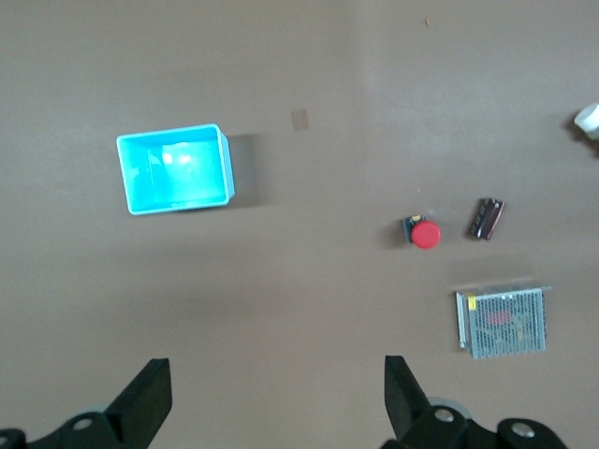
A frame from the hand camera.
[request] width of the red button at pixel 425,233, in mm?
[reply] 39 millimeters
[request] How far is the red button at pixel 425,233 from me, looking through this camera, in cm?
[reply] 49.0 centimeters
